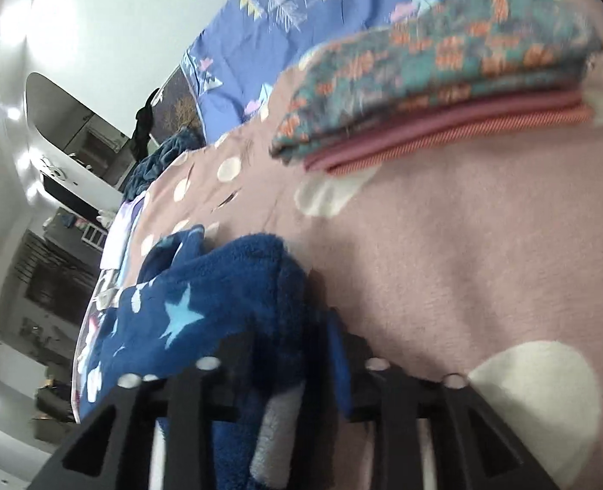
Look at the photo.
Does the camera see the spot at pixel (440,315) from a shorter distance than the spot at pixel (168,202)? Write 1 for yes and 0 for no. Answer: 1
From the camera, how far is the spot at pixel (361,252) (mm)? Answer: Roughly 128 millimetres.
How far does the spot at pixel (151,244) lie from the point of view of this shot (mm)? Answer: Roughly 670 millimetres.
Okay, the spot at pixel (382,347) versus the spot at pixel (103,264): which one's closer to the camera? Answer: The spot at pixel (382,347).
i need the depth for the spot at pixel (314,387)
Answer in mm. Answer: Roughly 98 millimetres.
